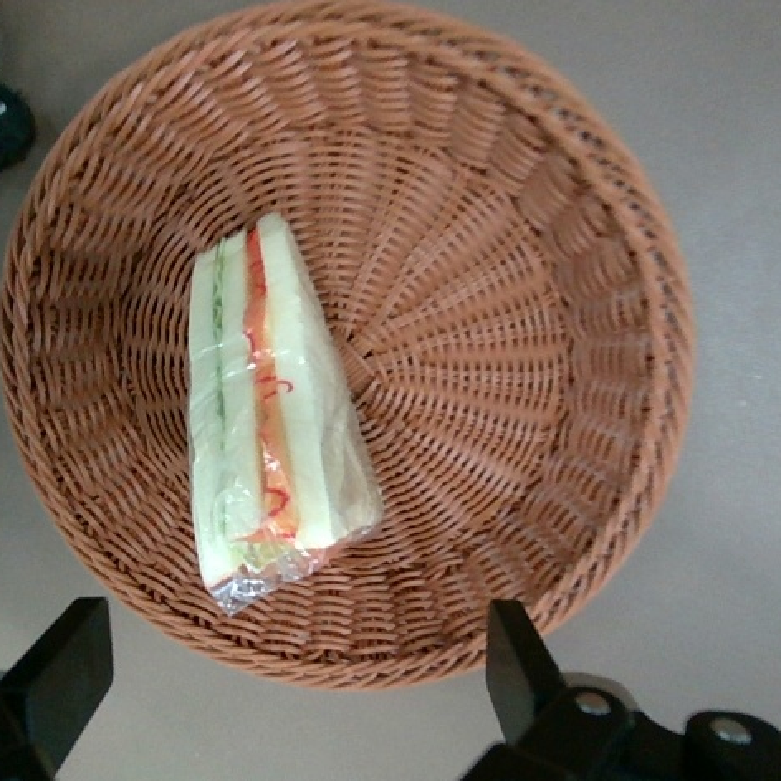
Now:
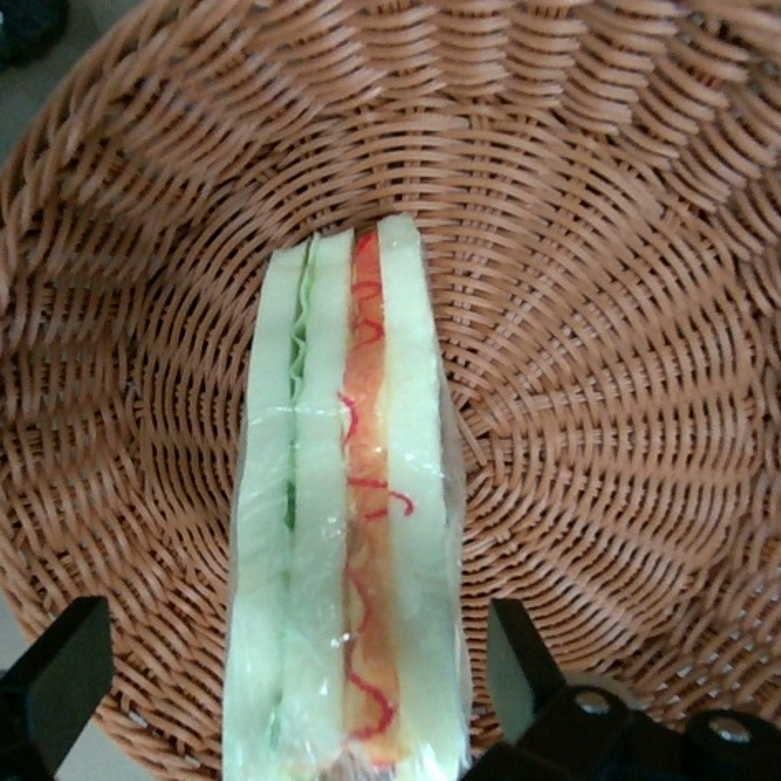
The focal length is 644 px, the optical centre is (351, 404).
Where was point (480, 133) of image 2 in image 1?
[319, 148]
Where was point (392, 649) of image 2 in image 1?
[285, 466]
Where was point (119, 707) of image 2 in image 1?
[154, 599]
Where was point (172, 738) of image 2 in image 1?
[196, 619]
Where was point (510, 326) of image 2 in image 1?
[366, 273]
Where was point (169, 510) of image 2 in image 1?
[167, 460]
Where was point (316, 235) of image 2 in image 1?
[223, 238]
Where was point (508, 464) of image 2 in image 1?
[390, 371]
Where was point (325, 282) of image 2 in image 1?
[230, 267]
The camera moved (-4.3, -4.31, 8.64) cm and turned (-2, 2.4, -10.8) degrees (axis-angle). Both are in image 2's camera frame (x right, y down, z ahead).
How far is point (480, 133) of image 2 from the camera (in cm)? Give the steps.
Same point in image 1: (319, 148)
Lens distortion: small
Without the rotation = (319, 148) rotated by (2, -2.4, 10.8) degrees = (343, 117)
Disparity in x = 343 - 480 = -137 px
Pixels from centre = 343 - 351 = -8 px
Depth = (focal length × move right - pixels from centre × move ahead) / disparity = (644 × (-4.3) - (-8) × 8.64) / (-137) = (-2769.2 - (-69.12)) / (-137) = -2700.08 / (-137) = 19.7 cm
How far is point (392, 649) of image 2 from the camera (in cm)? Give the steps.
Same point in image 1: (285, 466)
Lens distortion: small
Without the rotation = (285, 466) rotated by (2, -2.4, 10.8) degrees = (250, 428)
Disparity in y = 428 - 649 = -221 px
Pixels from centre = 428 - 404 = 24 px
Depth = (focal length × move down - pixels from centre × move ahead) / disparity = (644 × (-4.31) - 24 × 8.64) / (-221) = (-2775.64 - 207.36) / (-221) = -2983 / (-221) = 13.5 cm
